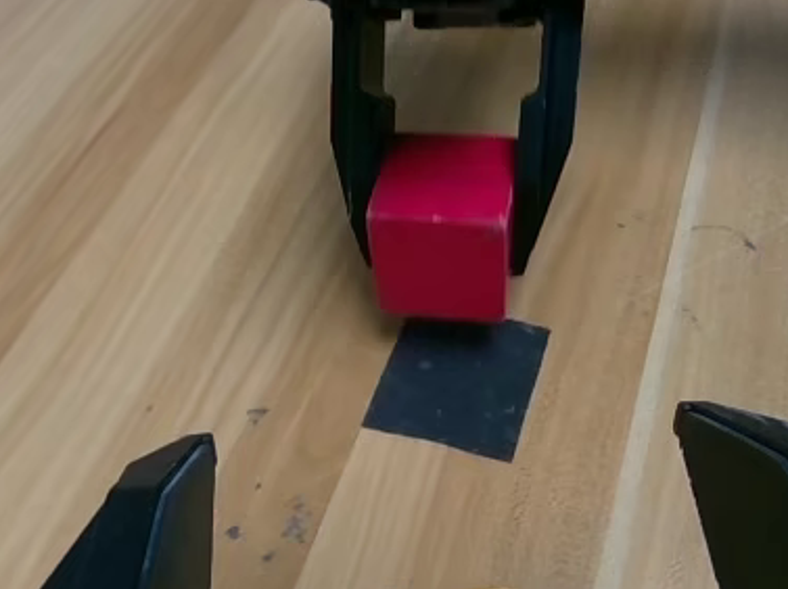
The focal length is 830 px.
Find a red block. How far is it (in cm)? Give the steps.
Location: (439, 234)
Endpoints: (443, 134), (443, 320)
Apparent span = 320 - 134 = 186 px
Actual span ~ 5.8 cm
Distance = focal length * actual span / apparent span = 830 * 5.8 / 186 = 25.9 cm
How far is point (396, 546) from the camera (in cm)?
24.3
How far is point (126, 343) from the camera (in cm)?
30.0
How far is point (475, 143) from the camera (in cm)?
25.5
